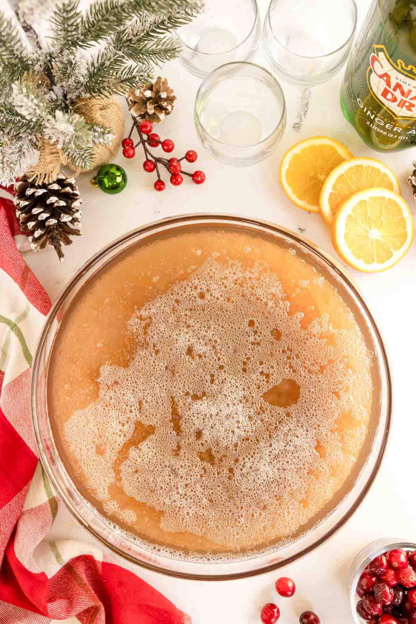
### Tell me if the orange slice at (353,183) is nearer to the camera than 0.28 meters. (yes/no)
no

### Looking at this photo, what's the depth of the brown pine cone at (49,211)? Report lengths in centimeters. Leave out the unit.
60.0

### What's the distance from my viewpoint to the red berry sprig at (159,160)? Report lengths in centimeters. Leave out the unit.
63.5

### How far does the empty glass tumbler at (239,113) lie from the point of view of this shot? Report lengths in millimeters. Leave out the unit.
663

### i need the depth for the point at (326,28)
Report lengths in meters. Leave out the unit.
0.658

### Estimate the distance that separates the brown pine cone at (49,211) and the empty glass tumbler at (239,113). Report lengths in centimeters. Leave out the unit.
18.9

